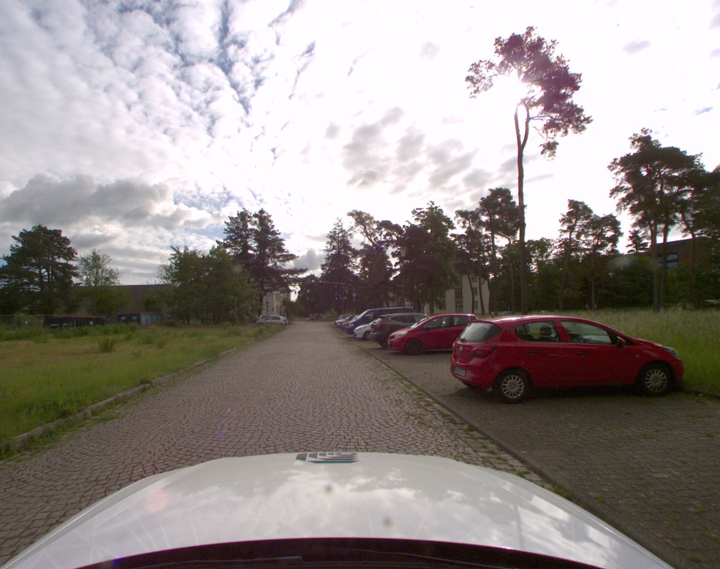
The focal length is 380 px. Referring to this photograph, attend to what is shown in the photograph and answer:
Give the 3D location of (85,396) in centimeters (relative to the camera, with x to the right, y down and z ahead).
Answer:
(-489, 196, 607)

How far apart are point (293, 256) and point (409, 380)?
62.6 meters

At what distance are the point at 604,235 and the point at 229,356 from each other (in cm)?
7067

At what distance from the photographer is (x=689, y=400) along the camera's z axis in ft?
21.6

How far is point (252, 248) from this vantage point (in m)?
64.9

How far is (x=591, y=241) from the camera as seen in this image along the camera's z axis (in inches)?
2830

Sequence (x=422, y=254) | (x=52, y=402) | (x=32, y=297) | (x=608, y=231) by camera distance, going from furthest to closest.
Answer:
1. (x=608, y=231)
2. (x=32, y=297)
3. (x=422, y=254)
4. (x=52, y=402)

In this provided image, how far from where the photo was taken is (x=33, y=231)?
6176cm

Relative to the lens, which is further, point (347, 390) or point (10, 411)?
point (347, 390)

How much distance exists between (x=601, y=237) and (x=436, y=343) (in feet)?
218

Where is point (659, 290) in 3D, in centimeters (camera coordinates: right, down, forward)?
(3886, 102, 5406)

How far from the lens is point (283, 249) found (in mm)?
69004

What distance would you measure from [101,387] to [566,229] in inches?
3292

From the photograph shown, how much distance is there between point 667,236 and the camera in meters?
47.9

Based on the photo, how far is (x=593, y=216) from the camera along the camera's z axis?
7337cm

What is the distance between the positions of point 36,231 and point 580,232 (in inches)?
3851

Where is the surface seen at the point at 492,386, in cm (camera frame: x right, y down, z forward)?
(225, 176, 670)

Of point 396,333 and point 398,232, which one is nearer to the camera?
point 396,333

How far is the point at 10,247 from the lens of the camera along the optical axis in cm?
5804

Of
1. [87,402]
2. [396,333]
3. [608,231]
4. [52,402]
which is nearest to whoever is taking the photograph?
[52,402]

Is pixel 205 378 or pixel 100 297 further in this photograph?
pixel 100 297

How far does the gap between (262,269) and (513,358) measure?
2411 inches

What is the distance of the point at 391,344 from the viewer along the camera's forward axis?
14.8 metres
